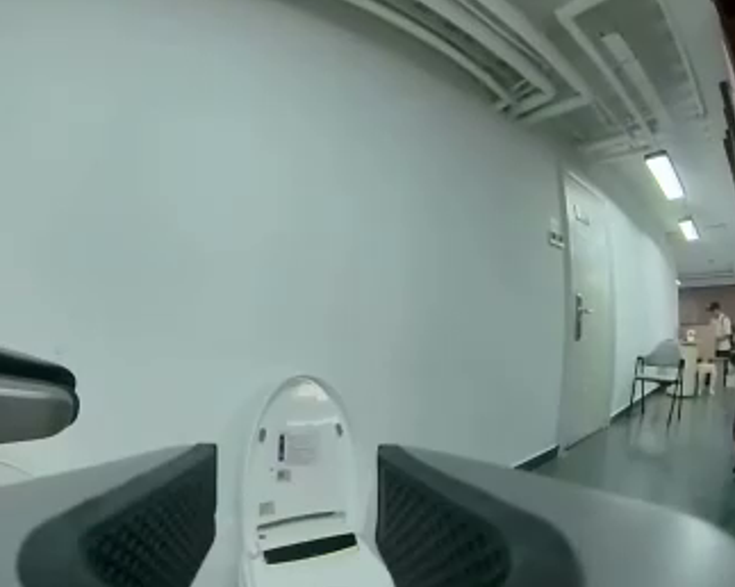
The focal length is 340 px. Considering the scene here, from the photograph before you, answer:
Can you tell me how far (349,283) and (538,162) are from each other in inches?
69.52

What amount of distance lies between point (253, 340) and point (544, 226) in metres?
1.983

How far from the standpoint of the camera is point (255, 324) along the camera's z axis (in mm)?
1039

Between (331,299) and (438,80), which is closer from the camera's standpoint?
(331,299)

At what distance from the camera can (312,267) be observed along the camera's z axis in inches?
45.95

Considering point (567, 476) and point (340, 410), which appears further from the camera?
point (567, 476)

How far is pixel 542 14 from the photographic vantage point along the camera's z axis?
1473 mm

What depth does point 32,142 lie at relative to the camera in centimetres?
63.1

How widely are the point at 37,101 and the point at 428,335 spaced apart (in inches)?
65.00

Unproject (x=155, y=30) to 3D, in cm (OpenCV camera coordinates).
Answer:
(-67.3, -89.8, 83.2)

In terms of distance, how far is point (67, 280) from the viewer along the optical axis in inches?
27.85

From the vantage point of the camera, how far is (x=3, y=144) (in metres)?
0.577

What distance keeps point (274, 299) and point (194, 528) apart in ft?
3.343

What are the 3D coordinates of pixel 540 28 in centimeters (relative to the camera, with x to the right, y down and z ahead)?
(101.1, -140.0, 155.2)

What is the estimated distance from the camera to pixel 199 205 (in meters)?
0.936

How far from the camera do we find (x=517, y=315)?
6.301ft

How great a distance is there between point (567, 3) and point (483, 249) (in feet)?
4.032

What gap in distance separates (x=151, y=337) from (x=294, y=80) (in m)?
1.050

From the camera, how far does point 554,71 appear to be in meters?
1.665

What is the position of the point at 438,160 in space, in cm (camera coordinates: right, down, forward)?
(34.7, -62.1, 158.3)

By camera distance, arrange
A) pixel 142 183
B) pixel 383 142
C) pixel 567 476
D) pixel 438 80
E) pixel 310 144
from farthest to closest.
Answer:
pixel 567 476 > pixel 438 80 > pixel 383 142 > pixel 310 144 > pixel 142 183

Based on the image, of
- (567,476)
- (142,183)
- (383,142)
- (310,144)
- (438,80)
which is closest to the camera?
(142,183)

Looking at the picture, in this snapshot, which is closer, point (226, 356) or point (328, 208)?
point (226, 356)
